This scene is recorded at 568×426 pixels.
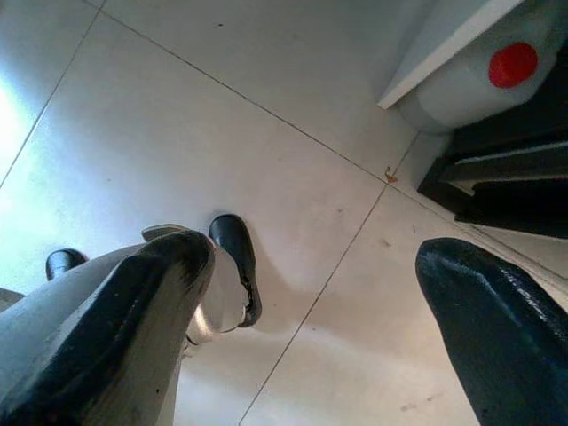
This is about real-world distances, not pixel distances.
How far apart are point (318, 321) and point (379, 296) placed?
0.395 ft

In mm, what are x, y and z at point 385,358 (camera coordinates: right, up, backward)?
(189, -278, -666)

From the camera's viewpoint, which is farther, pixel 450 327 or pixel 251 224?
pixel 251 224

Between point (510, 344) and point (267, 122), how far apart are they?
0.592 meters

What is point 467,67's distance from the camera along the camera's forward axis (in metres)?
0.455

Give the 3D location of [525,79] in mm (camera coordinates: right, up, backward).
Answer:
(295, 158, -436)

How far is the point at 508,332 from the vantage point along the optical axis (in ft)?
0.218

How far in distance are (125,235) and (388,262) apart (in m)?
0.472

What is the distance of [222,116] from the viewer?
0.626 meters

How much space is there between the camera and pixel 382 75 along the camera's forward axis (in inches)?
24.47

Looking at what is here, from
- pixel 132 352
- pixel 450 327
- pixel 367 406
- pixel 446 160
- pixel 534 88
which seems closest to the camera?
pixel 132 352

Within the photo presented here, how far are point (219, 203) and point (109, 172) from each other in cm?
20.0

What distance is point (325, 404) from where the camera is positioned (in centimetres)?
67.4

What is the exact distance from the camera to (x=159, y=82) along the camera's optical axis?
62.2cm

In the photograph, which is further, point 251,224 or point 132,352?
point 251,224

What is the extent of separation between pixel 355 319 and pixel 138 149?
1.614ft

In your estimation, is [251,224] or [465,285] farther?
[251,224]

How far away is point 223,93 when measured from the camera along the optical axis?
623 mm

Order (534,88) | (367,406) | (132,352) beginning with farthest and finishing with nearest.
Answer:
(367,406) → (534,88) → (132,352)

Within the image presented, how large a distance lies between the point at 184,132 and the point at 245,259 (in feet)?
0.803

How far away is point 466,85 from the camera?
1.541 ft

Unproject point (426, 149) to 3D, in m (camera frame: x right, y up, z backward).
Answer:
(0.253, 0.105, -0.636)

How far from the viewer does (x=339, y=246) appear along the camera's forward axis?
649mm
